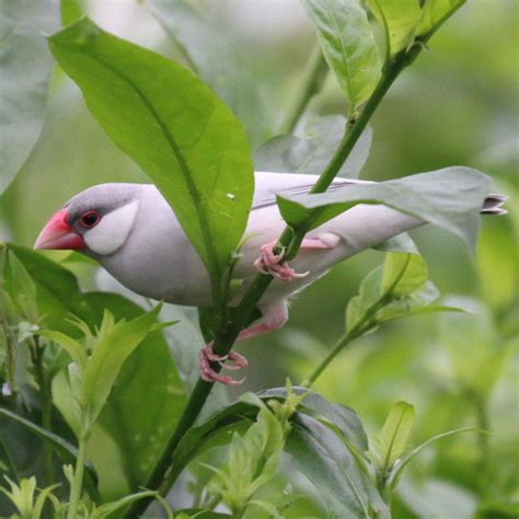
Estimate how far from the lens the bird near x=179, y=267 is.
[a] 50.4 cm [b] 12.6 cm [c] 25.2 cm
[a]
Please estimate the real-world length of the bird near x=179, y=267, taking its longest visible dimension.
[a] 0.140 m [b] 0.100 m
[a]
